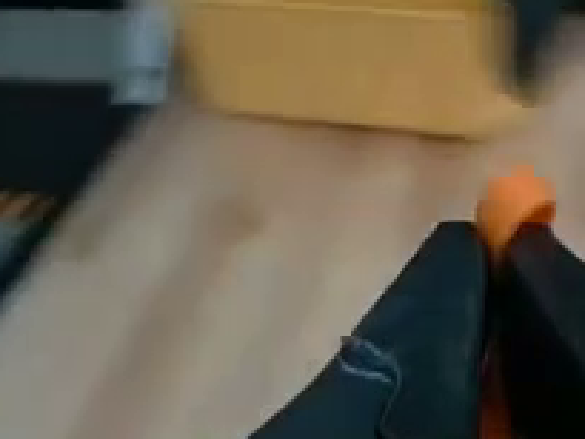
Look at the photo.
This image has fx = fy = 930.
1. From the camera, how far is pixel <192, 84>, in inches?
About 22.0 inches.
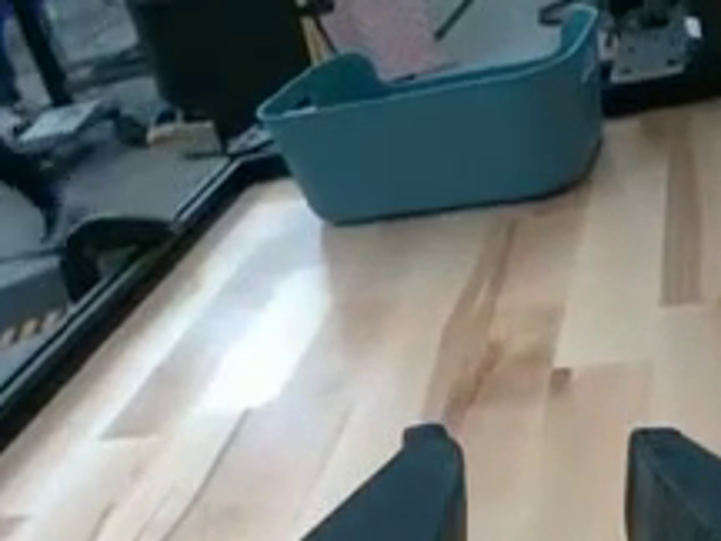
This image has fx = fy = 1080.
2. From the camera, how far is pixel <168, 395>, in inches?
About 21.4 inches.
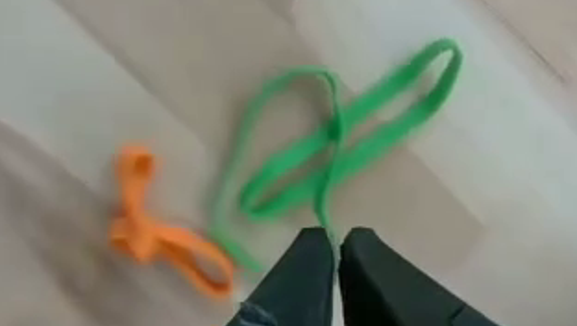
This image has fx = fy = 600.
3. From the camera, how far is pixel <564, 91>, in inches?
About 7.7 inches.
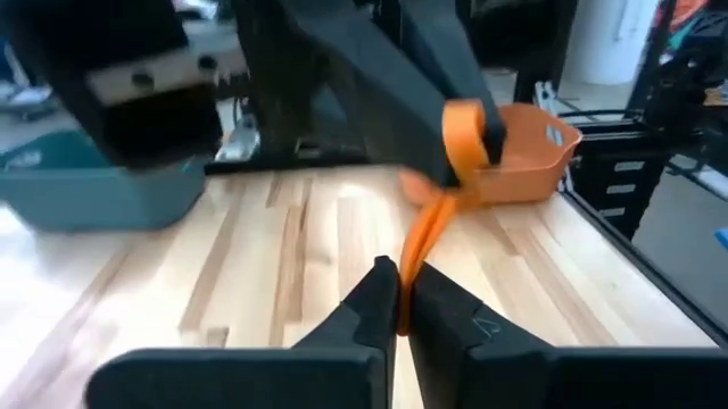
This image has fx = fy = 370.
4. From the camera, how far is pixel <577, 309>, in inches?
About 11.7 inches.
